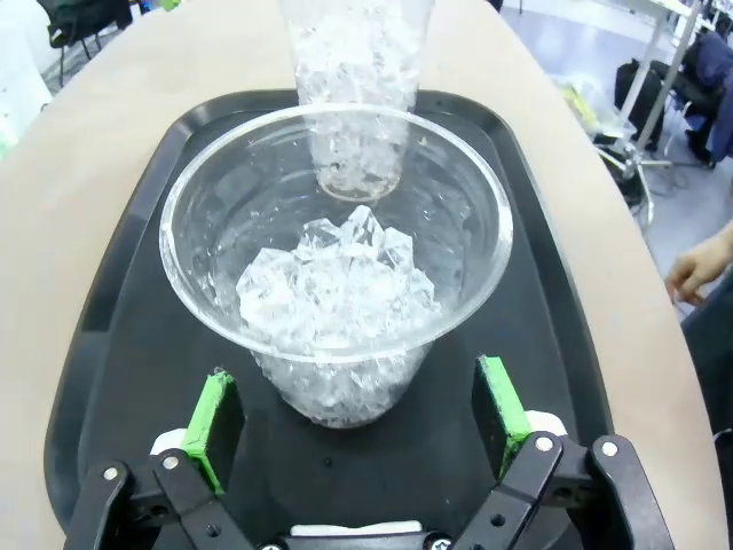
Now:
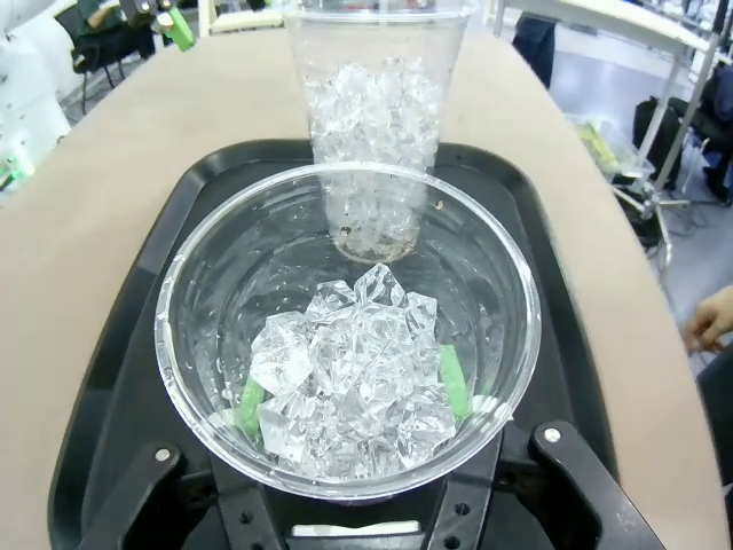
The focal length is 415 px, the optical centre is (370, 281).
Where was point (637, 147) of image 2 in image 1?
[618, 108]
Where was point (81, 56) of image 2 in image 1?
[59, 30]
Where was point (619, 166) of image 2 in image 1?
[600, 126]
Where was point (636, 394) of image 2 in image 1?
[617, 323]
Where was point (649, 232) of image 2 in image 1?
[632, 191]
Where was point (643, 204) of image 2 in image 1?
[624, 163]
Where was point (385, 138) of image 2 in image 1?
[367, 76]
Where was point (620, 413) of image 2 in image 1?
[602, 339]
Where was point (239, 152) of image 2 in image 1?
[225, 104]
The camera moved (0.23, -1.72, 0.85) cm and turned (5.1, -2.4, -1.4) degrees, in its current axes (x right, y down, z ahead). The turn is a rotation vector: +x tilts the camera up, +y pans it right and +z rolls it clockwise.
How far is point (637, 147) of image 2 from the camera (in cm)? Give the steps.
Same point in image 1: (618, 108)
Lens distortion: too large to triangulate
Depth by eye ~ 199.5 cm
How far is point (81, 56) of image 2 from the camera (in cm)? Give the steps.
Same point in image 1: (59, 30)
Lens distortion: too large to triangulate
Depth by eye ~ 151.3 cm
